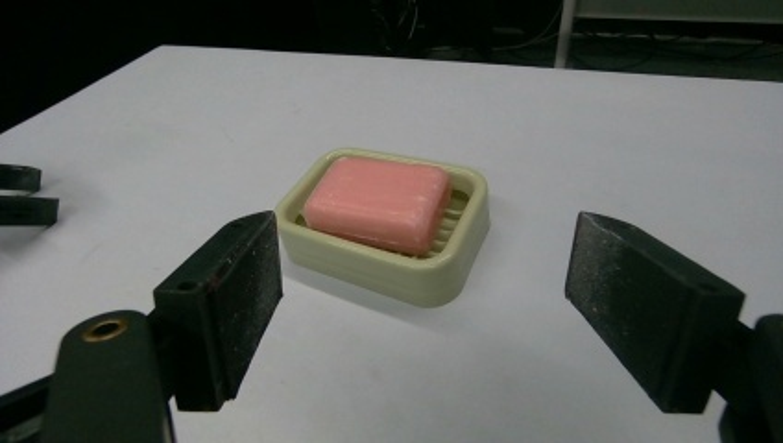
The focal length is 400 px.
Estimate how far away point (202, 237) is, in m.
0.295
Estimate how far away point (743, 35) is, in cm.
146.6
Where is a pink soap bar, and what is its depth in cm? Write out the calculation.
Pixel: (375, 203)
Opposite edges: (319, 185), (441, 215)
Size in pixels = √((441 − 319)² + (215 − 185)²) = 126 px
Real size ≈ 7.4 cm
Distance from the camera = focal length × real size ÷ size in pixels = 400 × 7.4 ÷ 126 = 23.5 cm
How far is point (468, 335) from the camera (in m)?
0.208
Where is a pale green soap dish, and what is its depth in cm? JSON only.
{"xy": [421, 281], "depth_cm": 20.9}
